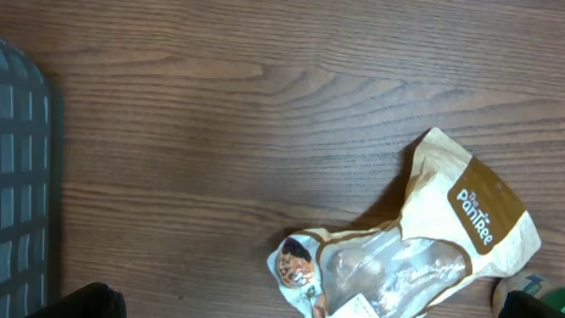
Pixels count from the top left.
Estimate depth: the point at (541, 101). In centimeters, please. Approximately 36 centimeters.
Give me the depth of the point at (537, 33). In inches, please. Its depth is about 14 inches.
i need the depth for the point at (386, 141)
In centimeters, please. 36 centimeters, roughly.
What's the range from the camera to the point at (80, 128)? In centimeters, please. It's roughly 37 centimeters from the lens.
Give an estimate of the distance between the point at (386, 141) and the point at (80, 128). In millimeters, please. Around 278 millimeters, point to point.
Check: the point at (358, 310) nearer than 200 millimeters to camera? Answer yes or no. No
